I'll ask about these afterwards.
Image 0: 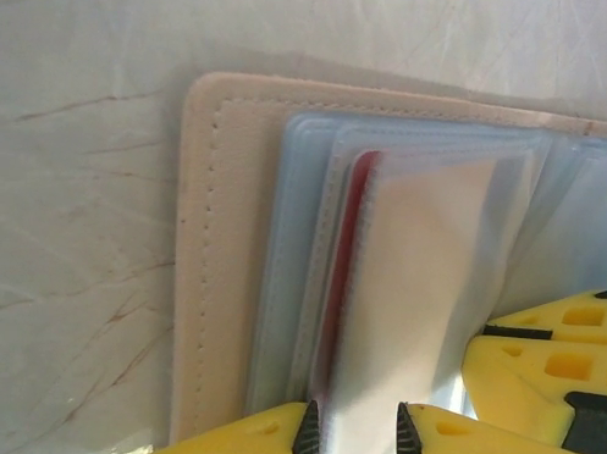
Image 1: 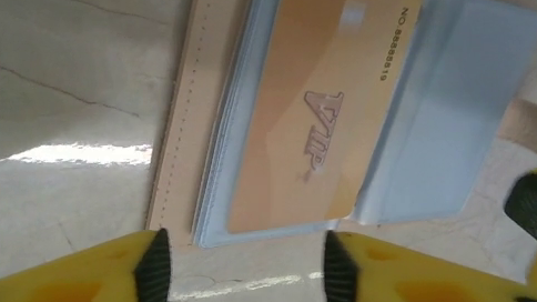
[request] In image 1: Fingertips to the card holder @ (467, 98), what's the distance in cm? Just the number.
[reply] 12.6
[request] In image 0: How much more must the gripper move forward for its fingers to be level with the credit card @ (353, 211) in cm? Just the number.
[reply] 1.3
